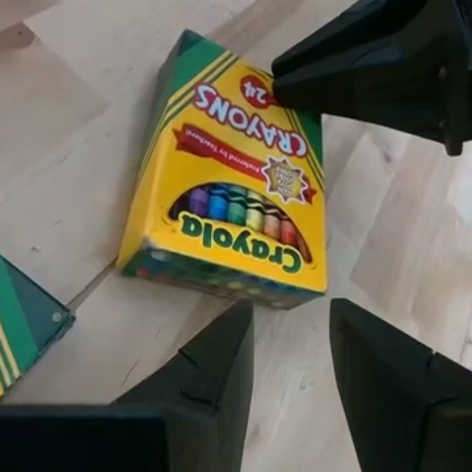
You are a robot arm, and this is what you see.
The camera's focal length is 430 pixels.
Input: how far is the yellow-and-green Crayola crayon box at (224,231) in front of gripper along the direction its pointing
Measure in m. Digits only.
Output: 0.041
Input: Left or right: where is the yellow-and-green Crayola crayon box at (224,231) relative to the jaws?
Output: left
